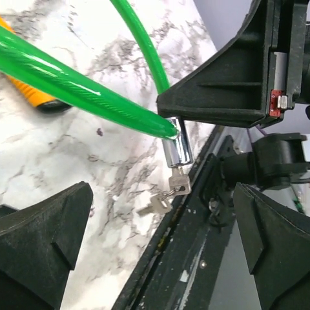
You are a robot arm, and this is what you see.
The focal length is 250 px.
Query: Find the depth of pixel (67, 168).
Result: 255 millimetres.
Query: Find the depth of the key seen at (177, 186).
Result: 204 millimetres.
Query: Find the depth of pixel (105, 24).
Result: 341 millimetres.
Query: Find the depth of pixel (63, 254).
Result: 116 millimetres.
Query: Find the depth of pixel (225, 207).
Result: 456 millimetres.
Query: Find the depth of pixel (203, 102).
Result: 197 millimetres.
